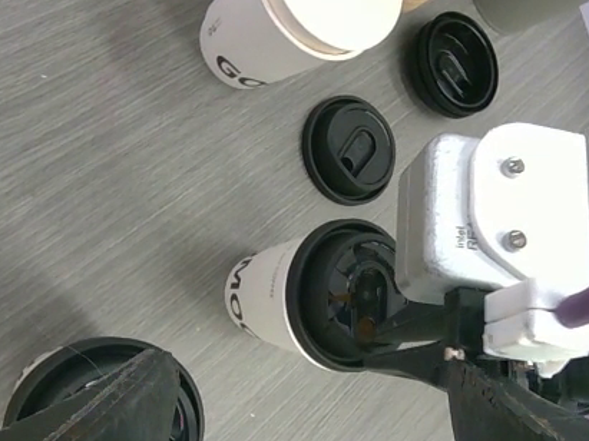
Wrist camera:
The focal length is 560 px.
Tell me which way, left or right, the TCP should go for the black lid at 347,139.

right

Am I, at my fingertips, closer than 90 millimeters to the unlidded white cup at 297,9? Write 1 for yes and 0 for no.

0

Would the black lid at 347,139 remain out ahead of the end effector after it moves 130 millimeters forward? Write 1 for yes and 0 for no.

1

